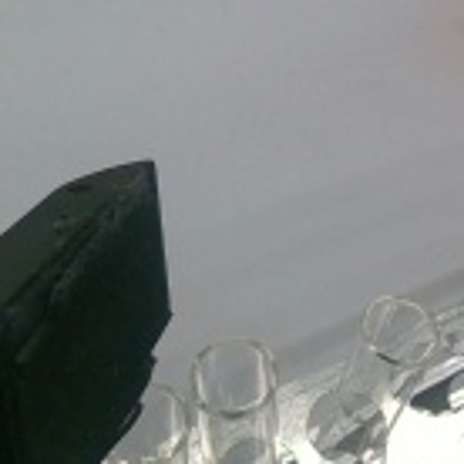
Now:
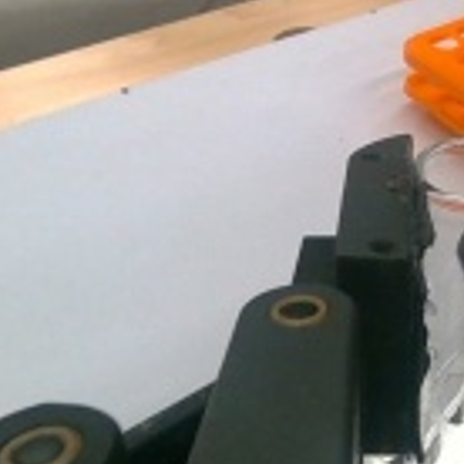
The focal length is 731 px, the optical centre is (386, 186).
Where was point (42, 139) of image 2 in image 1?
out of view
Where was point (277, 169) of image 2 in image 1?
[349, 51]
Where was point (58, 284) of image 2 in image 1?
[113, 136]
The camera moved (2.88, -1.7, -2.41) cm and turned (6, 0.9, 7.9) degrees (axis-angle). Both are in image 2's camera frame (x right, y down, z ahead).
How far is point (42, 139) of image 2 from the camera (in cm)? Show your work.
In image 1: out of view, so can't triangulate
Estimated depth: about 41.3 cm
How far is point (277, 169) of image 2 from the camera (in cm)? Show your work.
In image 1: (349, 51)
Lens distortion: small
Corrected for the turn = (349, 51) rotated by (-6, -0.9, -7.9) degrees = (325, 136)
Parallax in x = 325 - 277 = 48 px
Pixels from centre = 325 - 386 = -61 px
Depth = (focal length * move right - pixels from centre * move ahead) / parallax = (731 * 2.88 - (-61) * (-2.41)) / 48 = (2105.28 - 147.01) / 48 = 1958.27 / 48 = 40.8 cm
